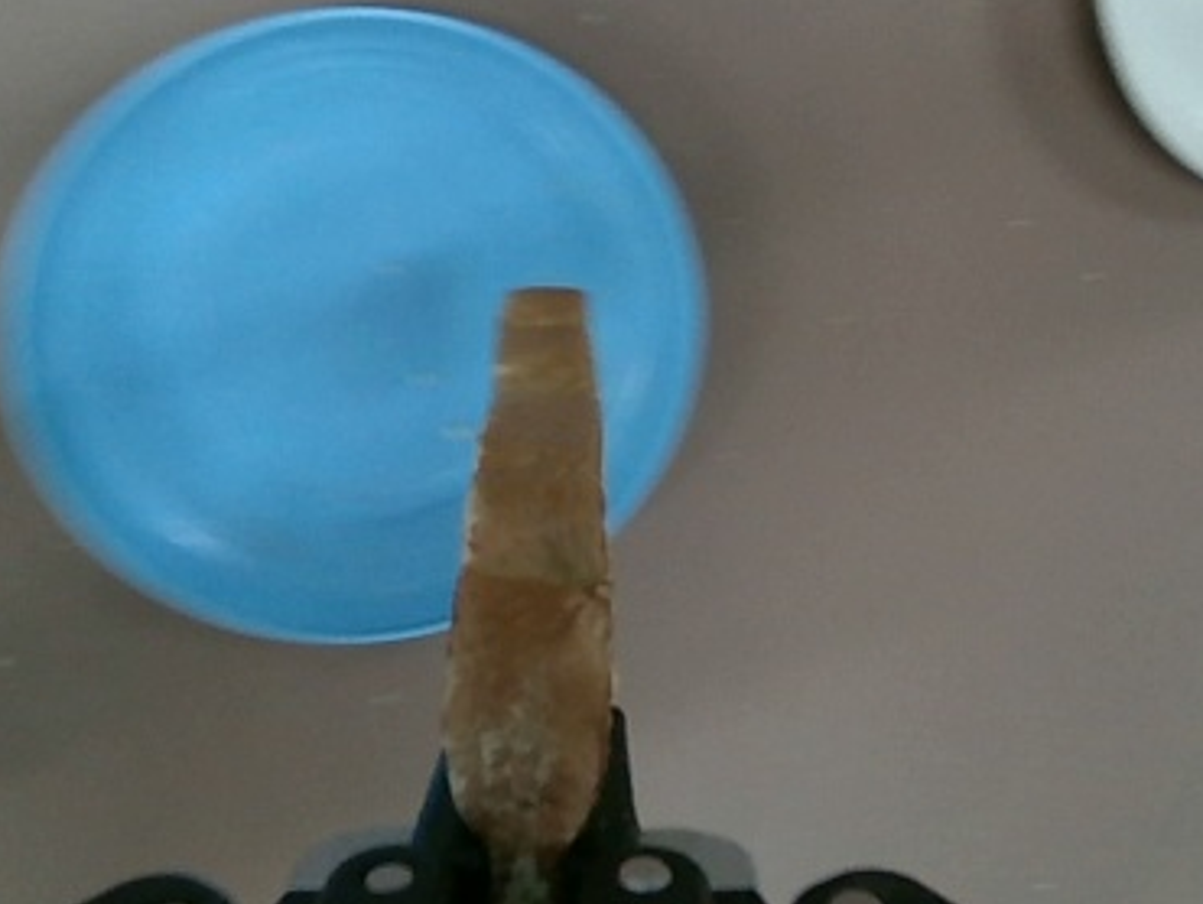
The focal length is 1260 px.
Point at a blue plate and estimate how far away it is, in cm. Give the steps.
Pixel: (264, 255)
Opposite edges: (44, 490), (644, 145)
Span in the image = √((644 - 44)² + (490 - 145)²) = 692 px
Real span ≈ 20.1 cm
Distance from the camera = focal length × real span / span in the image = 1260 × 20.1 / 692 = 36.6 cm
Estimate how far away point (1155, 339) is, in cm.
47.0
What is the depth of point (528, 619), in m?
0.139
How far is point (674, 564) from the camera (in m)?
0.452
